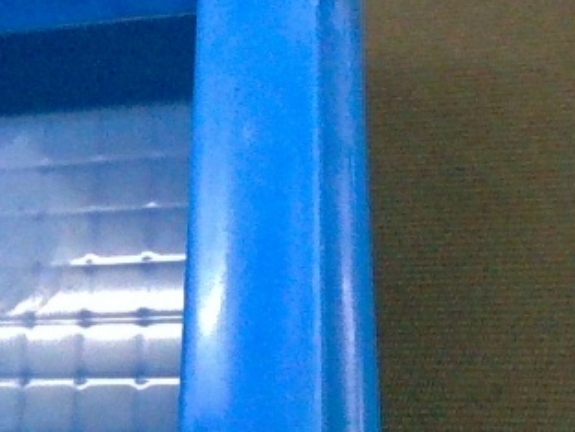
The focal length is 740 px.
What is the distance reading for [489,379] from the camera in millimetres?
248

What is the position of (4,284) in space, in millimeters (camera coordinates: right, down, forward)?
(-105, 25, 263)

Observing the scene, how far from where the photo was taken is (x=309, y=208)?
8.2 centimetres

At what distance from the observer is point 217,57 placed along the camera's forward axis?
89 mm

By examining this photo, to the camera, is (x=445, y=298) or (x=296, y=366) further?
(x=445, y=298)

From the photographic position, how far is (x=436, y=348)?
25.4 cm

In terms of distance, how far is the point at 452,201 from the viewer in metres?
0.281

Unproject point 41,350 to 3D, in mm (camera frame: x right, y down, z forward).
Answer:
(-87, 47, 250)

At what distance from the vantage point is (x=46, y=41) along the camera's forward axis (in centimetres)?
30.2

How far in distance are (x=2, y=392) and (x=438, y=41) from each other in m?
0.219

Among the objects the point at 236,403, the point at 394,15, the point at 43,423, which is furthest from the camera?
the point at 394,15

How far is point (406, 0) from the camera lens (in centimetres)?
33.1

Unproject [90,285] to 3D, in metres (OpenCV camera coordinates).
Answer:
(-0.071, 0.025, 0.260)

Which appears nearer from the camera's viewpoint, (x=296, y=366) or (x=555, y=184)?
(x=296, y=366)

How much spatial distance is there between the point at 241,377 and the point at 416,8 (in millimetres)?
280

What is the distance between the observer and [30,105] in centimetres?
29.5

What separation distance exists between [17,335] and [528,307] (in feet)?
0.584

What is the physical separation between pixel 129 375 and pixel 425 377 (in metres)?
0.099

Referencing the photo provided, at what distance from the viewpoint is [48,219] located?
27.4 centimetres

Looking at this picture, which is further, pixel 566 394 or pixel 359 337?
pixel 566 394

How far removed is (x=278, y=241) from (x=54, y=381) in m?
0.191

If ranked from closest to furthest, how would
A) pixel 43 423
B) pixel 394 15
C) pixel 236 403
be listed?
pixel 236 403 → pixel 43 423 → pixel 394 15

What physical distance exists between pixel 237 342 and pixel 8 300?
20.9 cm
